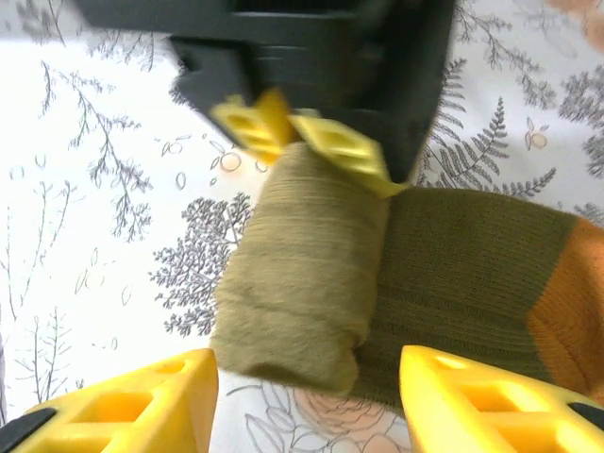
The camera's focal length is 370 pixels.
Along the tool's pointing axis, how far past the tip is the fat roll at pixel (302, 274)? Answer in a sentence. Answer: Projected onto the approach axis, the distance from the fingertips to the fat roll at pixel (302, 274) comes to 0.7 inches.
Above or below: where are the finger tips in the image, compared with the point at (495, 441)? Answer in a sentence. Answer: In the image, the finger tips are above the point at (495, 441).
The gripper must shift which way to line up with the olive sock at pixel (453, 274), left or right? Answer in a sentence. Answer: With respect to the fingers, the olive sock at pixel (453, 274) is located on the right.
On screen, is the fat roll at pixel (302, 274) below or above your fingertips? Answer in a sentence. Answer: The fat roll at pixel (302, 274) appears above the fingertips in the image.
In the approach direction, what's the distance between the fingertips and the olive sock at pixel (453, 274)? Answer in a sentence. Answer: Only counting the approach direction, the olive sock at pixel (453, 274) is forward of the fingertip plane by 1.8 inches.
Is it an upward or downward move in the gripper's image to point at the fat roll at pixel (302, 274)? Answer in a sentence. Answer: To aim directly at the fat roll at pixel (302, 274), the end effector must shift, in its own camera frame, up.
